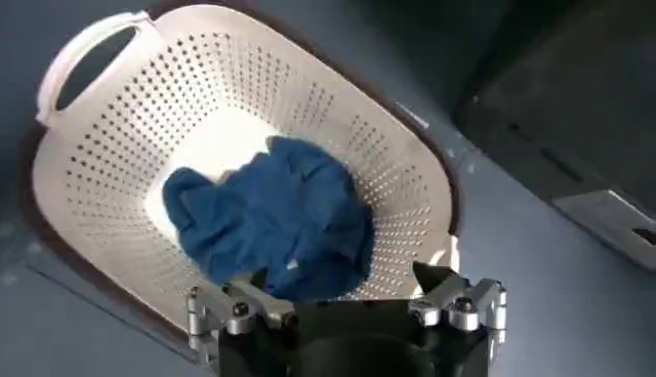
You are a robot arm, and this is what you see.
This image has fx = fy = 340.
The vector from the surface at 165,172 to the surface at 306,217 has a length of 20 centimeters.
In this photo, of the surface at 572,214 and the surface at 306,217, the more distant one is the surface at 572,214.
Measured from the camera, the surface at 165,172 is 45 centimeters away.
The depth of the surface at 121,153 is 38 centimeters.
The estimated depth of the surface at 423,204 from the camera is 38 centimeters.
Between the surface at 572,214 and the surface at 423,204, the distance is 35 centimeters.
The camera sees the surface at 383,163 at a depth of 42 centimeters.
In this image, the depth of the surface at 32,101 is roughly 46 centimeters.
